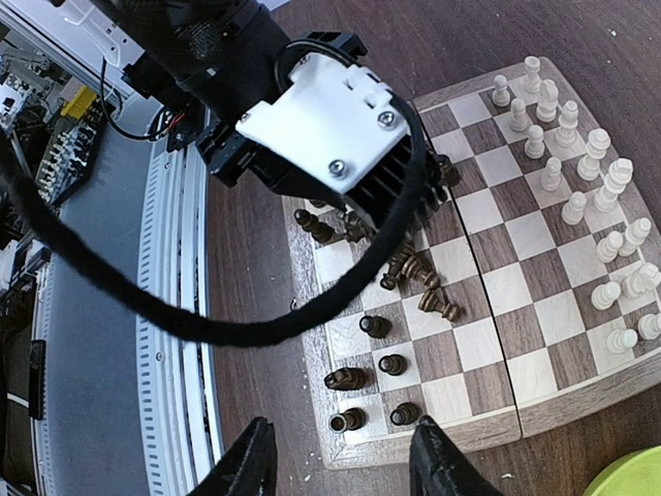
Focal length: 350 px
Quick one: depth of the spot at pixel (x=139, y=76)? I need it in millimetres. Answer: 392
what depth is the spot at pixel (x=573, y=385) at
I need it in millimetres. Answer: 176
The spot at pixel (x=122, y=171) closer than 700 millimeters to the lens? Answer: yes
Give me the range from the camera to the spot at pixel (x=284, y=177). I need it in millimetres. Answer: 177
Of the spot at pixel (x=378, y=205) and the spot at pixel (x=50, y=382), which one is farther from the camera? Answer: spot at pixel (x=50, y=382)
